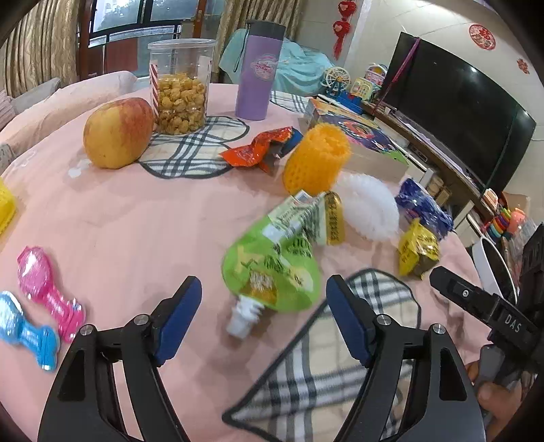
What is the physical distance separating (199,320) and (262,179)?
0.16 meters

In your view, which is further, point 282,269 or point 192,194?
point 192,194

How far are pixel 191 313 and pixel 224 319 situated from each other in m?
0.04

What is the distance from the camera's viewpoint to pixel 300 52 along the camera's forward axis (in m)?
1.48

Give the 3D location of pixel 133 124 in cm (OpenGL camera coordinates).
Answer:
(-13.7, 10.5, -17.2)

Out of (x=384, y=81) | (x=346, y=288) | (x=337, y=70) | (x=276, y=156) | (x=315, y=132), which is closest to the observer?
(x=346, y=288)

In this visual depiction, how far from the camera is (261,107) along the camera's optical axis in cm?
34.1

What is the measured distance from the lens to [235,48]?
5.011 feet

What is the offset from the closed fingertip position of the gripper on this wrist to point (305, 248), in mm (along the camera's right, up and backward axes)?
(33, 16, -27)

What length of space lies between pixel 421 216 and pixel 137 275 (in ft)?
1.06

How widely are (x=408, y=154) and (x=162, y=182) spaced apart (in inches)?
57.06

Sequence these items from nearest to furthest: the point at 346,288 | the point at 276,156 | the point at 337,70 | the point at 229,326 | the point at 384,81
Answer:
the point at 346,288
the point at 229,326
the point at 276,156
the point at 384,81
the point at 337,70

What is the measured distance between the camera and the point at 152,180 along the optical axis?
0.20 meters

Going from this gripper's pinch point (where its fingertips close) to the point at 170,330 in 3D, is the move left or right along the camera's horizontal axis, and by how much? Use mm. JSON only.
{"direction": "left", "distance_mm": 37}

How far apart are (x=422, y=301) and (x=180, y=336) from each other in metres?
0.23

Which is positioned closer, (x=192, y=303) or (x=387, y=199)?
(x=192, y=303)

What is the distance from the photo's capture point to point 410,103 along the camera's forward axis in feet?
3.37

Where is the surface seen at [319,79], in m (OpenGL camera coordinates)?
(0.489, 1.260, -1.460)

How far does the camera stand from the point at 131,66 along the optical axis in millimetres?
1921

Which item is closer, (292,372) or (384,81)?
(292,372)

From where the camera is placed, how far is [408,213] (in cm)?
24.3

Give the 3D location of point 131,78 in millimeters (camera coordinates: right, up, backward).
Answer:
(-1068, 1182, -1137)

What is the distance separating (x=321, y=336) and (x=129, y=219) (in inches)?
7.26

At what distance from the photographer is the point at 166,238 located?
0.16 m

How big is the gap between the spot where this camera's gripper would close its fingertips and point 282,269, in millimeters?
14

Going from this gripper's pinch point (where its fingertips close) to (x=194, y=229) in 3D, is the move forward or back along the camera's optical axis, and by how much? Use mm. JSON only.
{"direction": "forward", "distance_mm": 39}

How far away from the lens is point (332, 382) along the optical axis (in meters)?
0.11
